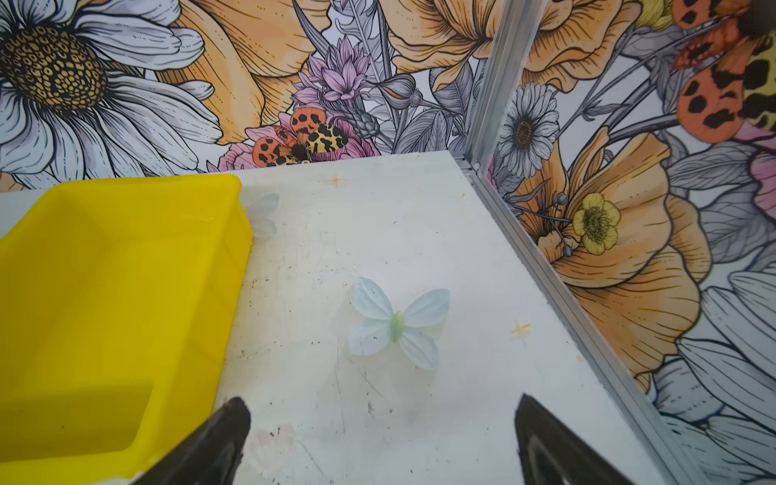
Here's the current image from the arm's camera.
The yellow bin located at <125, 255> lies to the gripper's left.
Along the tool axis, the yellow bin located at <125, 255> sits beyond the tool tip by 21cm.
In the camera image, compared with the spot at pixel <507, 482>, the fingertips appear higher.
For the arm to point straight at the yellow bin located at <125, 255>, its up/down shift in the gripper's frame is 5cm down.
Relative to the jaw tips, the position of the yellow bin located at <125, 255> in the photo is higher.
